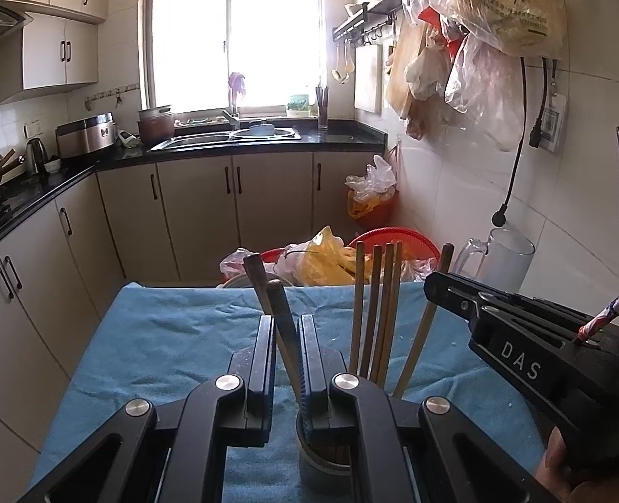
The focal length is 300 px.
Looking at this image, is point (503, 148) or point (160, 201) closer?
point (503, 148)

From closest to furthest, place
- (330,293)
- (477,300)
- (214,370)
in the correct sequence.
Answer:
(477,300), (214,370), (330,293)

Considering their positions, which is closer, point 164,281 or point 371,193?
point 371,193

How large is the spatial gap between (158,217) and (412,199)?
1179 millimetres

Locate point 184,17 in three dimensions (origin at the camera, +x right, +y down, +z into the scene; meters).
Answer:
(-0.762, -1.503, 1.312)

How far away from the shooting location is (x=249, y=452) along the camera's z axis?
0.251 m

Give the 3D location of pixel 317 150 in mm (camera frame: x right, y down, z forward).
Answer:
(42, -449, 1271)

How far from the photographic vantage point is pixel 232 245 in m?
1.471

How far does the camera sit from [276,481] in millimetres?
224

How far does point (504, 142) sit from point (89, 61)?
210.4 cm

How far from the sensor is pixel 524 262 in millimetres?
342

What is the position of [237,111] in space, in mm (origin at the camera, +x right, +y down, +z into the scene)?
(-428, -862, 1629)

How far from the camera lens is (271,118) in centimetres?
166.0

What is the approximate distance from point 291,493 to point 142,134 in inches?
70.11

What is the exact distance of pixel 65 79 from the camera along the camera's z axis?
97.9cm

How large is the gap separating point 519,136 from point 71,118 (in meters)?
2.358

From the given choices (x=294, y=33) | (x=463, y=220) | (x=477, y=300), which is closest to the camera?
(x=477, y=300)

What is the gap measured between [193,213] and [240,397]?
1.404 metres

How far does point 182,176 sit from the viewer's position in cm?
124.7

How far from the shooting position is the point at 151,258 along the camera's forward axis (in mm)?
1454

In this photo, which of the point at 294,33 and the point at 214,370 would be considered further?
the point at 294,33

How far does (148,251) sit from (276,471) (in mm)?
1471

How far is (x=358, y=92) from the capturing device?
1.436 m
